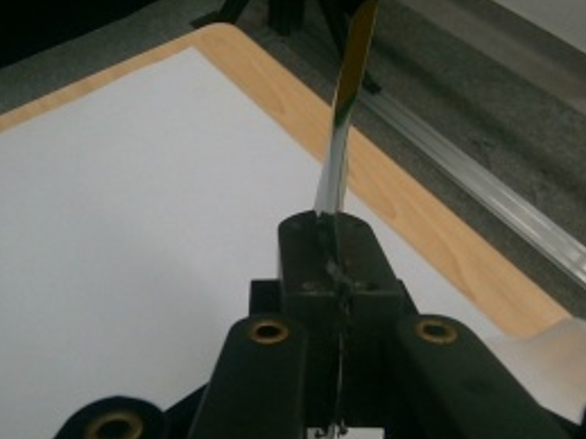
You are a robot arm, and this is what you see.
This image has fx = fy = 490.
The surface at (293, 240) closer than 0.2 meters to the lens?
Yep
The surface at (478, 91) closer than 2.9 meters to the lens?
Yep
The surface at (191, 166) closer than 0.8 meters to the lens?
Yep
